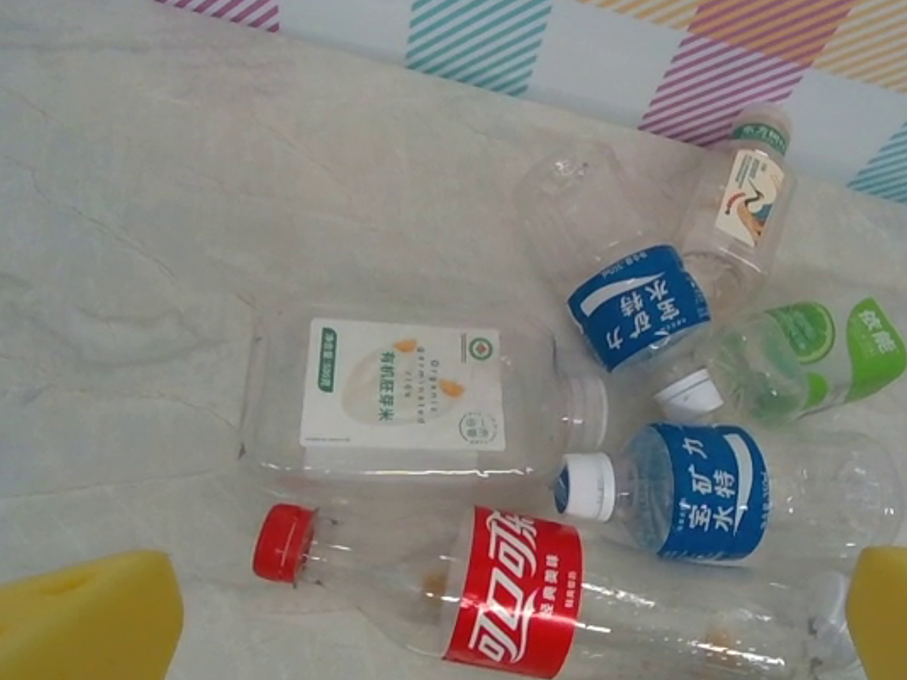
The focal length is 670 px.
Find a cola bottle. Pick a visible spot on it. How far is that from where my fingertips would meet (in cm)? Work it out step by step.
Where the fingertips would meet: pixel (513, 586), depth: about 9.3 cm
Cola bottle: pixel (514, 612), depth: about 24.9 cm
Forward = object depth - fingertip depth = 24.9 - 9.3 = 15.6 cm
Right of the fingertips: about 0.2 cm
Down from the fingertips: about 6.9 cm
Total distance = sqrt(forward^2 + right^2 + down^2) = sqrt(15.6^2 + 0.2^2 + 6.9^2) = 17.1 cm
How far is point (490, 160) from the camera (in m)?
0.440
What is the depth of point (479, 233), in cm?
40.8
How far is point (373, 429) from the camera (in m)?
0.282
